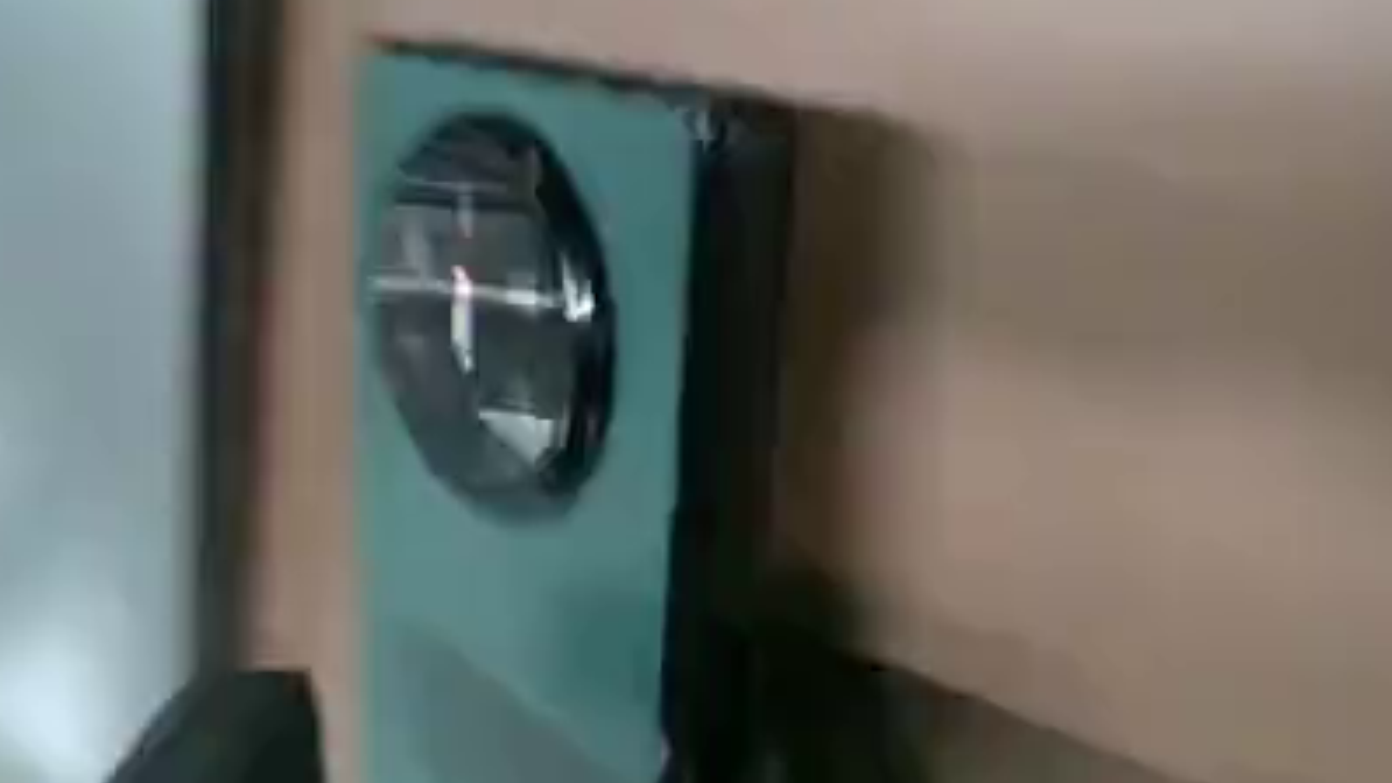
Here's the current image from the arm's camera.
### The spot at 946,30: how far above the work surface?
0.0 in

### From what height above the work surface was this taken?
5.4 in

